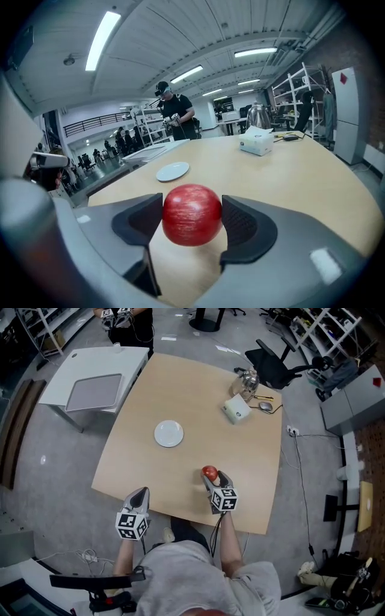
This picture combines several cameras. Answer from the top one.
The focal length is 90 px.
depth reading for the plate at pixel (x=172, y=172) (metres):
0.39
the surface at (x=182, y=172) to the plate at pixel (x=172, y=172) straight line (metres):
0.05
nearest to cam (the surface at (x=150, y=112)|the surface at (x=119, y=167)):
surface at (x=119, y=167)
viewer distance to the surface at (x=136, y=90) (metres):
2.81
